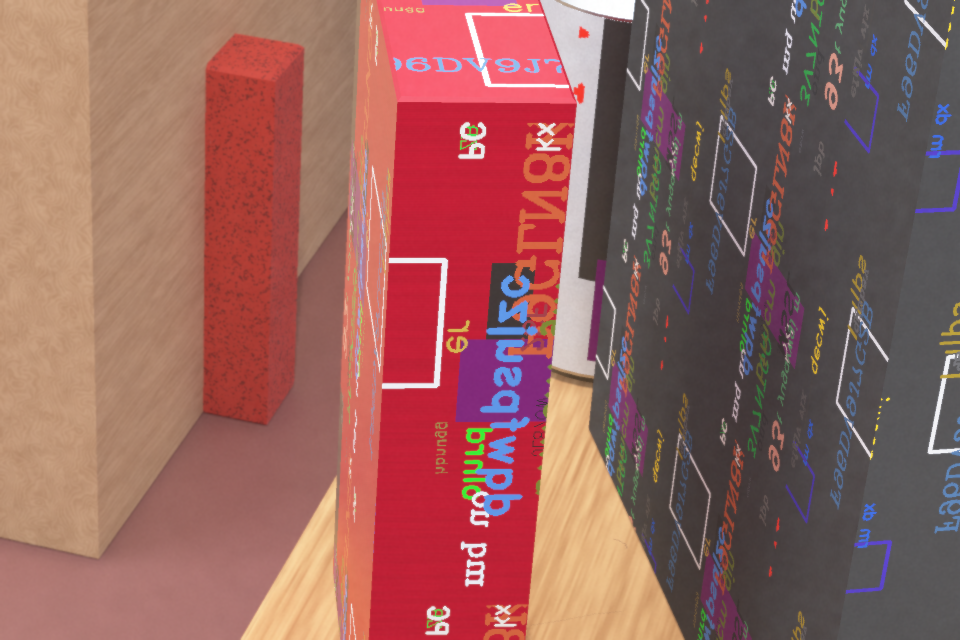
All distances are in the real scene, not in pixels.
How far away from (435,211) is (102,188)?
1.308 meters

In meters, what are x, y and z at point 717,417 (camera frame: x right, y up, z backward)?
(0.056, -0.023, -0.550)

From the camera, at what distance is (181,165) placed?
188.5 centimetres

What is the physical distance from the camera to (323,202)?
7.622 feet

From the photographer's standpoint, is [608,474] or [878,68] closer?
[878,68]

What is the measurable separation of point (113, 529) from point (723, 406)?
1.400 m

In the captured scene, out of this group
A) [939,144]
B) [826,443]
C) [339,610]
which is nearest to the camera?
[939,144]

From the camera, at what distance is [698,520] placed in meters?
0.568

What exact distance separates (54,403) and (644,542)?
1247mm

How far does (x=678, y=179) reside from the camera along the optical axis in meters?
0.570

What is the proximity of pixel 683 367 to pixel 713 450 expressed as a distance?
0.093 feet

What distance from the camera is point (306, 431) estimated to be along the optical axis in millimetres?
2056

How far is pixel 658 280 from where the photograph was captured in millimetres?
591

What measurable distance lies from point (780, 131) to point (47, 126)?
49.18 inches

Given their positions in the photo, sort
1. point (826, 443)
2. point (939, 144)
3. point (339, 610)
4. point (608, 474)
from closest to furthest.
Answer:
point (939, 144)
point (826, 443)
point (339, 610)
point (608, 474)

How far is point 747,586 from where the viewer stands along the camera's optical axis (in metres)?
0.535

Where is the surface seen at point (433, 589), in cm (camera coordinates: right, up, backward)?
(-1.0, -5.7, -49.2)

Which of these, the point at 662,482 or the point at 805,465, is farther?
the point at 662,482

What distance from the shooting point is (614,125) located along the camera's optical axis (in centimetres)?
64.1

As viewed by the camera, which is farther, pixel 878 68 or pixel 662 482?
pixel 662 482

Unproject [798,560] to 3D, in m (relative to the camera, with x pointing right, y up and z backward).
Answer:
(0.069, -0.052, -0.500)

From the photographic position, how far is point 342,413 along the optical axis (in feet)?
1.856

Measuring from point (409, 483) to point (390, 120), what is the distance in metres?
0.078
